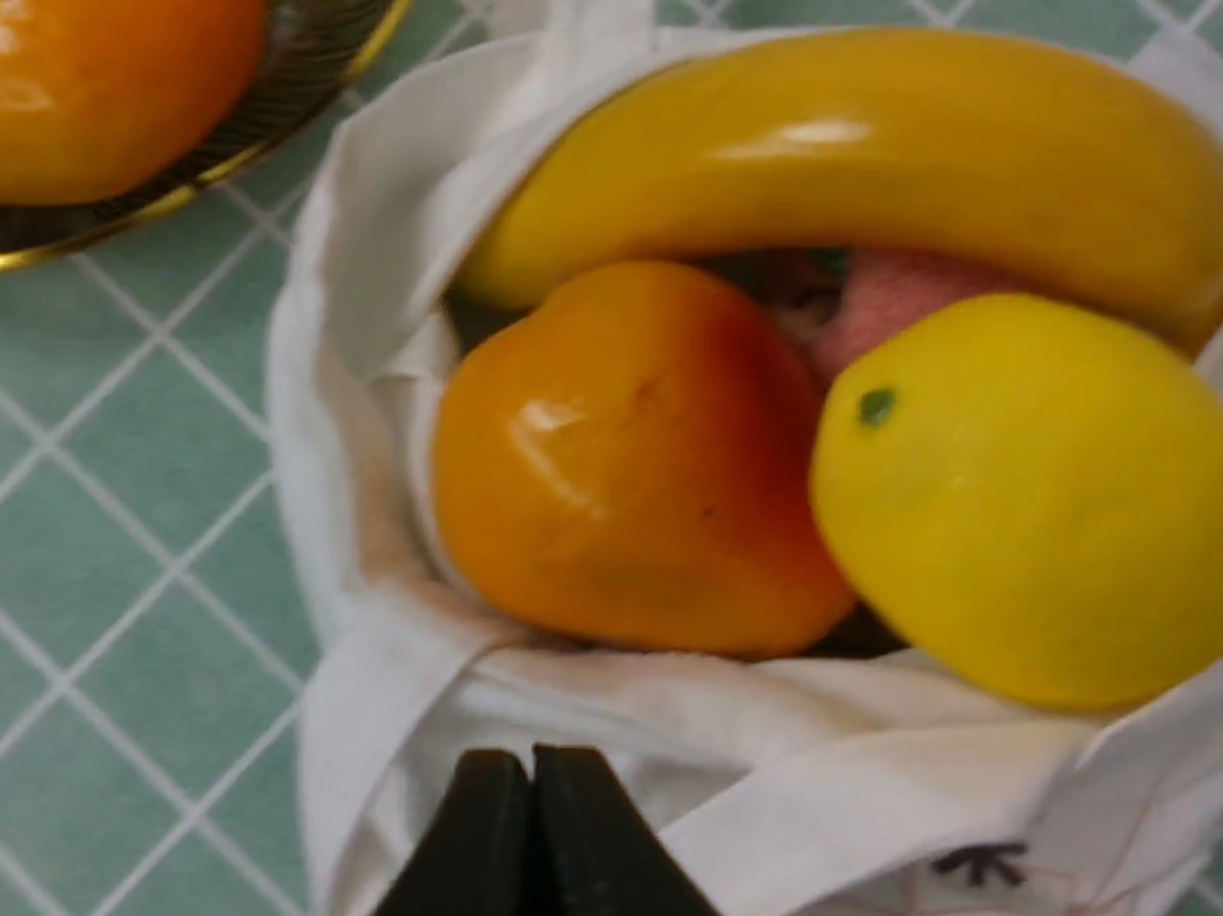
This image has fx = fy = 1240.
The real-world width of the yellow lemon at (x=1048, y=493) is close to eight centimetres.
